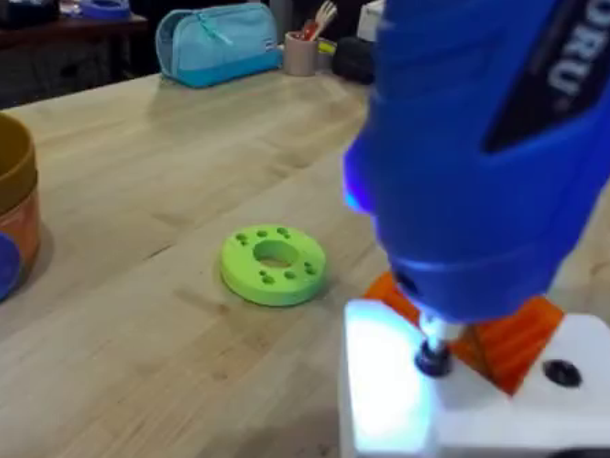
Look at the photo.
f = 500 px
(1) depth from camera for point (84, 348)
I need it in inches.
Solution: 13.3 inches.
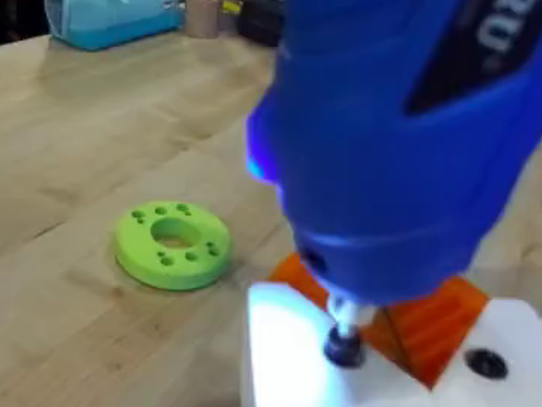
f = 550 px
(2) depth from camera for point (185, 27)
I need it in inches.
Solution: 33.6 inches.
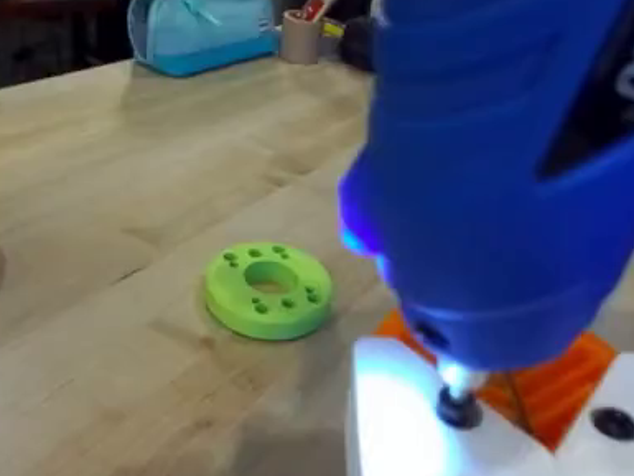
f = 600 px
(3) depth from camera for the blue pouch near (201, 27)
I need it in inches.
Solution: 29.2 inches.
